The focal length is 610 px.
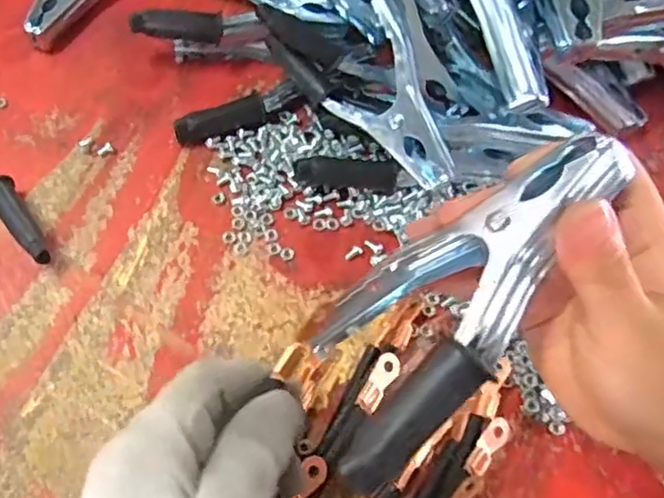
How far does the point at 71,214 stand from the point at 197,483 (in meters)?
0.214

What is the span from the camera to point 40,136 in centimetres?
38.0

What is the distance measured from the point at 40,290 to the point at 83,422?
84 mm

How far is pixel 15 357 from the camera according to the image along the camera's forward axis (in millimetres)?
329

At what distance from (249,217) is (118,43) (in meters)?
0.169

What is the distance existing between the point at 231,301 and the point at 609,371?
0.659 feet

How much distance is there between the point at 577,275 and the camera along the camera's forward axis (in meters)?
0.236

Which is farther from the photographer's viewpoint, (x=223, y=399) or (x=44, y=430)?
(x=44, y=430)

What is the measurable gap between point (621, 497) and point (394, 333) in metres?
0.145

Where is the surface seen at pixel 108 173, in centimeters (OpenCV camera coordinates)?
(-14.8, -5.0, 38.3)

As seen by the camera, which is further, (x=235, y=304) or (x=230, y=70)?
(x=230, y=70)

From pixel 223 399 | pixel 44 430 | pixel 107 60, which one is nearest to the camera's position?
pixel 223 399

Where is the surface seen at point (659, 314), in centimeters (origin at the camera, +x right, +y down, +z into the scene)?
(10.7, 2.2, 24.1)

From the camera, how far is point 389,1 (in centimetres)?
37.8

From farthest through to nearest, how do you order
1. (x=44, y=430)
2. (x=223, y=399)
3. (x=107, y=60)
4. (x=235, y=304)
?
(x=107, y=60)
(x=235, y=304)
(x=44, y=430)
(x=223, y=399)

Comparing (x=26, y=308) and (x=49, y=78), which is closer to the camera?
(x=26, y=308)

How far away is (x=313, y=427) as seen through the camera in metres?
0.356

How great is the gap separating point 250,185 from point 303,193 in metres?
0.034

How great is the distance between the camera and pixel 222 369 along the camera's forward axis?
0.247m

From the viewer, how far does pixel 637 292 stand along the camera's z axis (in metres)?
0.237

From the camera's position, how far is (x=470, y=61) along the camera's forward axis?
1.396 ft

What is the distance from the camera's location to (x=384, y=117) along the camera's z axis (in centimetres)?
37.8

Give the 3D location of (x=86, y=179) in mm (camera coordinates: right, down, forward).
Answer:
(-163, -46, 379)
